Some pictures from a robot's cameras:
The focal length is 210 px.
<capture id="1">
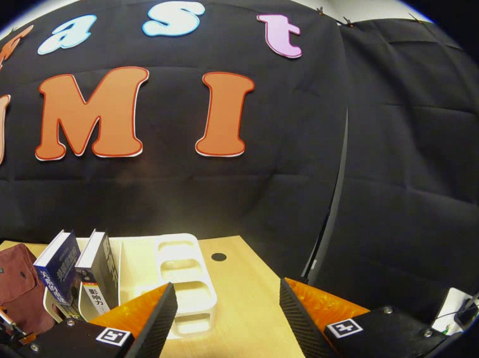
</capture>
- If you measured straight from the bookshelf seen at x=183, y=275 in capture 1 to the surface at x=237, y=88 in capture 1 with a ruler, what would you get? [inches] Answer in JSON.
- {"value_in": 23.3}
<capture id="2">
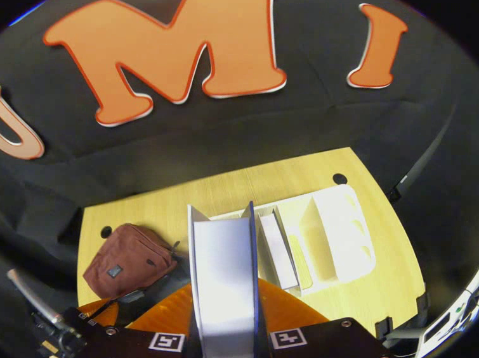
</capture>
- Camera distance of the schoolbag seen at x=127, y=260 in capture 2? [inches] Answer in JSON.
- {"value_in": 16.9}
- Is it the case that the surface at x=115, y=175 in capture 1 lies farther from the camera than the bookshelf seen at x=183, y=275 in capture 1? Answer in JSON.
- {"value": true}
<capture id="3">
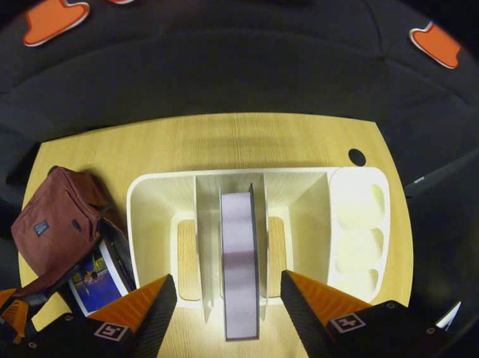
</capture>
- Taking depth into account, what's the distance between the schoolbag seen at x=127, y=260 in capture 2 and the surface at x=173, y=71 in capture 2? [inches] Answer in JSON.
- {"value_in": 19.7}
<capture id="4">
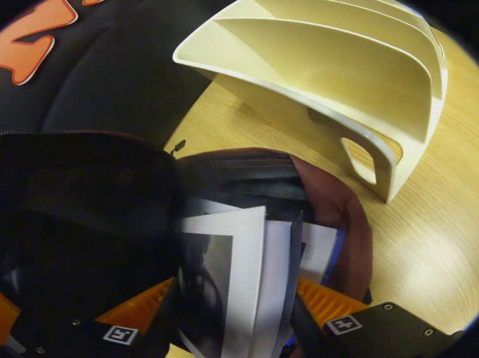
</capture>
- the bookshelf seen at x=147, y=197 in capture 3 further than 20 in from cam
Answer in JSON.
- {"value": false}
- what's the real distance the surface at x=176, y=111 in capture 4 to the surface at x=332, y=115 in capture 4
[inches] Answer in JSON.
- {"value_in": 15.8}
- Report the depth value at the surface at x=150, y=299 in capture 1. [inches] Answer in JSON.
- {"value_in": 4.1}
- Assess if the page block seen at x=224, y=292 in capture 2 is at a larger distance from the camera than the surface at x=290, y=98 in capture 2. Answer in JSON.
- {"value": false}
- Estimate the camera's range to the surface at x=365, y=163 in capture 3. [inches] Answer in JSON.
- {"value_in": 17.3}
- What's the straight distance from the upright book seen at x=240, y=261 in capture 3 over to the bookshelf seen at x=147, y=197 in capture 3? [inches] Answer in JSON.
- {"value_in": 6.9}
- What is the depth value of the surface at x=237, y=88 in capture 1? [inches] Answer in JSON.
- {"value_in": 22.6}
